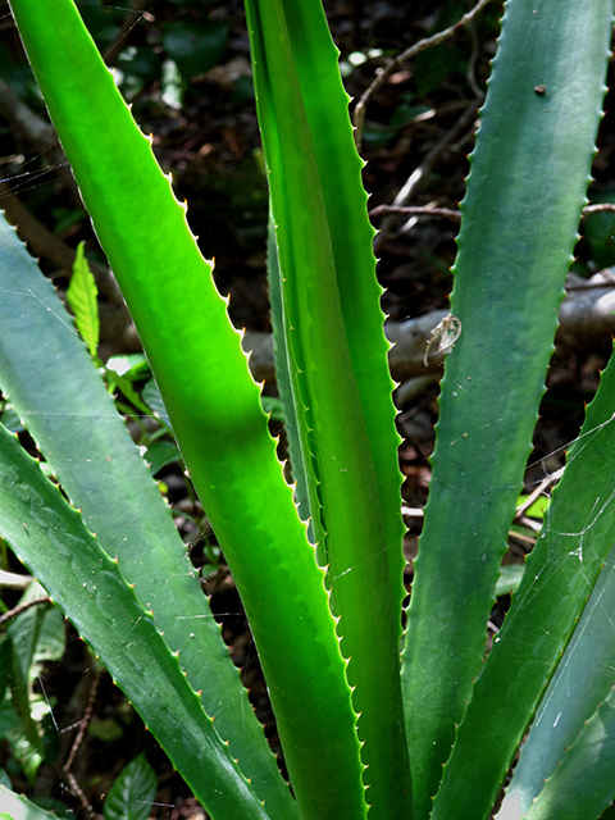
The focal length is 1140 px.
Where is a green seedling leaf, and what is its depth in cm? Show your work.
Pixel: (85, 301)
Endpoints: (80, 242), (92, 358)
Size in pixels = sqrt((92 - 80)^2 + (358 - 242)^2) = 117 px
Actual size: about 11.0 cm
Depth = focal length * actual size / size in pixels = 1140 * 11.0 / 117 = 107.2 cm
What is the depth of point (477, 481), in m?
0.866
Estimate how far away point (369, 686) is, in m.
0.802
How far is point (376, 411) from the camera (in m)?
0.819
